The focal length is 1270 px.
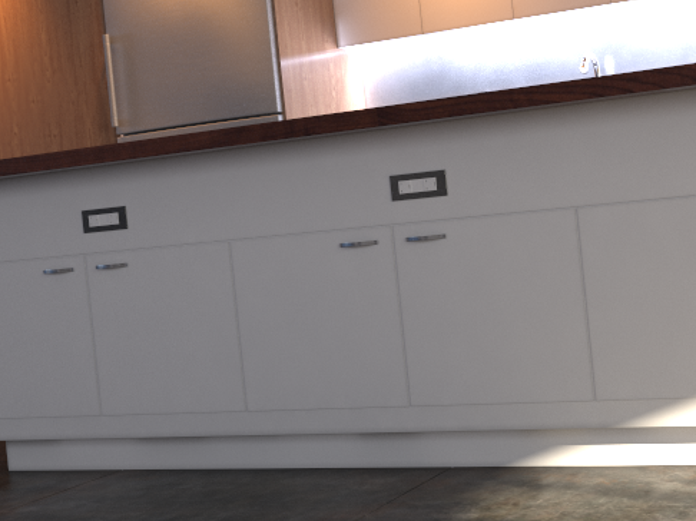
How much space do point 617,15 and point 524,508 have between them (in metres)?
3.64

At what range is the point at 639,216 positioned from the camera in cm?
302

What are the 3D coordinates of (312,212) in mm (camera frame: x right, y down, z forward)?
(-93, -131, 3469)

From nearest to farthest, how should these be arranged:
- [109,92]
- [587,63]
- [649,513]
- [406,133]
[649,513], [406,133], [587,63], [109,92]

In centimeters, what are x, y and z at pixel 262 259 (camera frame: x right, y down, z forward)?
(-23, 0, 356)

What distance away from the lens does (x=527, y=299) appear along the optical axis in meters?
3.18

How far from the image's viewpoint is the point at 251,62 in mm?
5982

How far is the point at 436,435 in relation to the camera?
3407 mm

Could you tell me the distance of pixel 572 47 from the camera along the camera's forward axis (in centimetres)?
606

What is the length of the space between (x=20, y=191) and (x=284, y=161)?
0.94 m

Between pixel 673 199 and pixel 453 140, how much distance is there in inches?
23.6

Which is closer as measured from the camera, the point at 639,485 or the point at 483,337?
the point at 639,485

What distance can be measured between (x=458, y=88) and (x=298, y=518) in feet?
12.2

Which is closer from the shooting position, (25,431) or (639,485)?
(639,485)

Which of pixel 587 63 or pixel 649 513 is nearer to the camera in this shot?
pixel 649 513

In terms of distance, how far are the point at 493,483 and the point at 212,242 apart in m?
1.08

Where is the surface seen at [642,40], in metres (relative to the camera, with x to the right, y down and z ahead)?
(1.39, -1.04, 5.88)

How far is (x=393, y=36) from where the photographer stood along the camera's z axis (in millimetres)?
6269

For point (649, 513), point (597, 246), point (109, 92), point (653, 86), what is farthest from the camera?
point (109, 92)

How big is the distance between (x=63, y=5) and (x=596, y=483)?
4.49m

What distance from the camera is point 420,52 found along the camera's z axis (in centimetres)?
646

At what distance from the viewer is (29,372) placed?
4.01 m

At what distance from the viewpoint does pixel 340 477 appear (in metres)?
3.44
